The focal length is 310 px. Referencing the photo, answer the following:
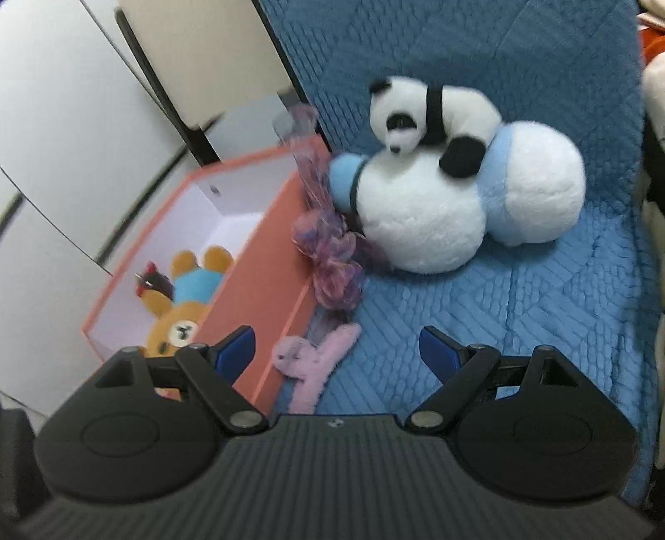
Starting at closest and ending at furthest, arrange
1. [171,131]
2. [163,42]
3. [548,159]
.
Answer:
[548,159]
[163,42]
[171,131]

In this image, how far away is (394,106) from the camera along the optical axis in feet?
0.662

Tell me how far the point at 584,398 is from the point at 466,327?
21.2cm

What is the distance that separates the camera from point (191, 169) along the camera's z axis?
2.036 ft

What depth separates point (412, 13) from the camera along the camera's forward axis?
166mm

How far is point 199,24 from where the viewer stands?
0.270m

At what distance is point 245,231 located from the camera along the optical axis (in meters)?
0.473

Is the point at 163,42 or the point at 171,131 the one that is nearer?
the point at 163,42

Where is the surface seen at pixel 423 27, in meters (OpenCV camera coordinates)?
(0.063, -0.175, 0.171)

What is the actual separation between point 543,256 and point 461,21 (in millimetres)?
218

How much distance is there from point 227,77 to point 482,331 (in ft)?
1.353

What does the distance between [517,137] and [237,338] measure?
0.226m

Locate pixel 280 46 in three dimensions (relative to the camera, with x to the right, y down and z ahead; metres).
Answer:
(-0.057, -0.219, 0.249)

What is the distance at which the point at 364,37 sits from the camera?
19.6 centimetres

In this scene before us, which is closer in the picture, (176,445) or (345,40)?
(176,445)

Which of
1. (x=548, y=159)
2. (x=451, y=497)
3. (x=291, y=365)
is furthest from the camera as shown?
(x=291, y=365)

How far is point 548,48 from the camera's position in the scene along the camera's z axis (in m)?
0.135

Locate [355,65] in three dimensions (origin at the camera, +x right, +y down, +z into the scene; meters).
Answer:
(0.014, -0.167, 0.218)

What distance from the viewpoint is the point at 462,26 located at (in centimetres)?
15.7

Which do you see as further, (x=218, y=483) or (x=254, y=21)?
(x=254, y=21)

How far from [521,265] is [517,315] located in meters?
0.051

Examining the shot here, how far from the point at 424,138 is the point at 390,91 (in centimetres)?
4.6

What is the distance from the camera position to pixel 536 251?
25.5cm
